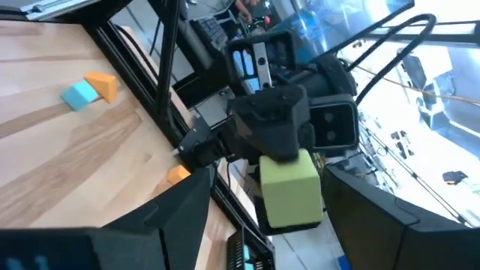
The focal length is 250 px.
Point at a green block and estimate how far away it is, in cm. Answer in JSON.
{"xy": [289, 179], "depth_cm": 12.4}
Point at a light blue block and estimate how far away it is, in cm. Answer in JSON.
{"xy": [80, 94], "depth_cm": 35.1}
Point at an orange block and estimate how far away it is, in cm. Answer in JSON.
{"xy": [102, 81], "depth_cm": 41.4}
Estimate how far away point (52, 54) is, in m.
0.37
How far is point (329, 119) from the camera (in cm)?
23.3
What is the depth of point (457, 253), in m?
0.05
